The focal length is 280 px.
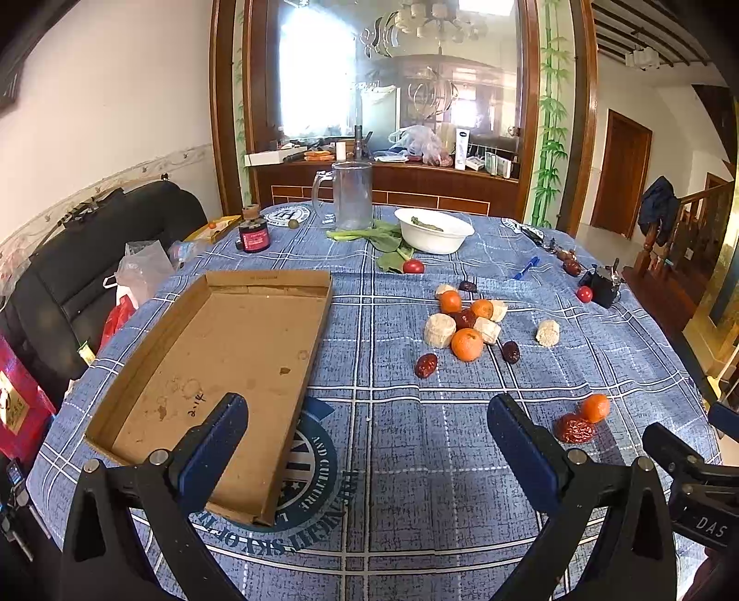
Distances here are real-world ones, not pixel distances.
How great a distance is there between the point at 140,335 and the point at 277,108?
1.41 m

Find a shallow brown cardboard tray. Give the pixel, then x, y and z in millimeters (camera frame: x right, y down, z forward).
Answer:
(222, 361), at (-163, 56, 283)

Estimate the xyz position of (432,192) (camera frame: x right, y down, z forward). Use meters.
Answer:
(0.241, -0.451, 0.992)

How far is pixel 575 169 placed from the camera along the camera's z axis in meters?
0.81

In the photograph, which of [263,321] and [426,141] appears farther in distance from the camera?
[426,141]

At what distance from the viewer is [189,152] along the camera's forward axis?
47.93 inches

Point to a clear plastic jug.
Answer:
(351, 194)

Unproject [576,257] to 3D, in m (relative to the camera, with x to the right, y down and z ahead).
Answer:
(0.477, -0.123, 0.515)

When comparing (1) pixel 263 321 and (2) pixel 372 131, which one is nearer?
(1) pixel 263 321

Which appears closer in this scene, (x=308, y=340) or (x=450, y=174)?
(x=308, y=340)

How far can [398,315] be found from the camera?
35.5 cm

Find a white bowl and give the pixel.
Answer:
[434, 230]

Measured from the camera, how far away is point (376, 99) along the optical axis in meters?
1.01

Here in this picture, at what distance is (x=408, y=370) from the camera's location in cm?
28.1

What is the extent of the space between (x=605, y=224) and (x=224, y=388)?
5.26 meters

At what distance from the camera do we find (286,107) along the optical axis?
1.16m

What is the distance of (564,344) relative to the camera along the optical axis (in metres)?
0.31

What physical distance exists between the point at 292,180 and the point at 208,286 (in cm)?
94.3

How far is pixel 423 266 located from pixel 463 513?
1.125 feet

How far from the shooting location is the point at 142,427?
201 millimetres
